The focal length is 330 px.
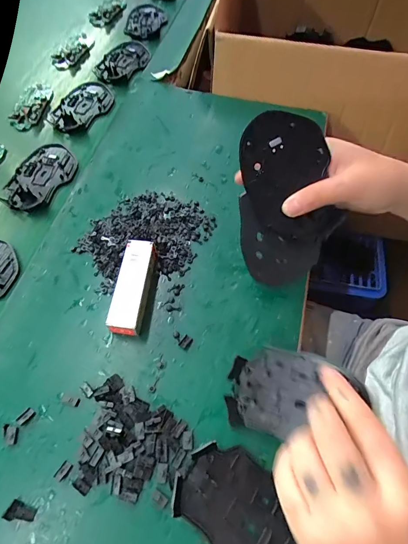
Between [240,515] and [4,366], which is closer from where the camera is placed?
[240,515]

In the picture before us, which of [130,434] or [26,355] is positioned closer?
[130,434]

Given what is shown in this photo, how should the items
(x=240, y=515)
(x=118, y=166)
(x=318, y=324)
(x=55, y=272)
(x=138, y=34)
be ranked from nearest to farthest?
1. (x=240, y=515)
2. (x=55, y=272)
3. (x=118, y=166)
4. (x=318, y=324)
5. (x=138, y=34)

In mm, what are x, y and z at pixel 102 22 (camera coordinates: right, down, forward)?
(-189, -466, 605)

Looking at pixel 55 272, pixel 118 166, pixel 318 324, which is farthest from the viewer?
pixel 318 324

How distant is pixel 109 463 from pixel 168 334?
117 millimetres

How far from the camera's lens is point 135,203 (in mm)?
399

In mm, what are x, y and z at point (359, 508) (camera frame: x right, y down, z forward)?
(82, 125, 177)

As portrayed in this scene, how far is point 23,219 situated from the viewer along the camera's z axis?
40.4cm

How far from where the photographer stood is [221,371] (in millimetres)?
310

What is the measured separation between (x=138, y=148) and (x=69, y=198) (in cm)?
11.8

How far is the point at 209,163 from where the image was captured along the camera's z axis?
43.2 centimetres

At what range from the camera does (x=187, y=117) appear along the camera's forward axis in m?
0.476

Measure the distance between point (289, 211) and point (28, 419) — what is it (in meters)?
0.293

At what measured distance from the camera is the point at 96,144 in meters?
0.459

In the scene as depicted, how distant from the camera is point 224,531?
255 millimetres

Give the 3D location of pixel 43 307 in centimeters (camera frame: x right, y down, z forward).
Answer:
(-16.4, 3.7, 33.9)

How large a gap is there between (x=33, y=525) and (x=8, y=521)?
19mm

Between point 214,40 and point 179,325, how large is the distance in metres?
0.417

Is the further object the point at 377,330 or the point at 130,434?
the point at 377,330

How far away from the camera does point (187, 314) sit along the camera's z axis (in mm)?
338

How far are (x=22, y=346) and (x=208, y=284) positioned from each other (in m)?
0.192

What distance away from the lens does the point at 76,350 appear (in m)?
0.321
